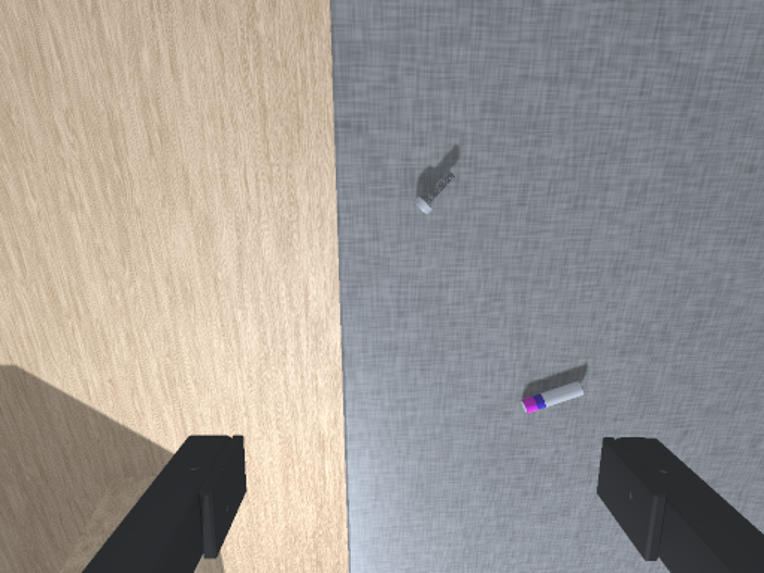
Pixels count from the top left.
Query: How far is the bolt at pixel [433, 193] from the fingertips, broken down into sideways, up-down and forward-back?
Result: Right by 2.2 centimetres / up by 6.0 centimetres / forward by 18.1 centimetres
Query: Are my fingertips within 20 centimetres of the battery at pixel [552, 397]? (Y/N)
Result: N
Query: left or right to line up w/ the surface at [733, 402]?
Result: Right
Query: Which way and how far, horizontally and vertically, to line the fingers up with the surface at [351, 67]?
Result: Left by 2.5 centimetres / up by 12.7 centimetres
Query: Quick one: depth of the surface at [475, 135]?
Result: ~26.7 centimetres
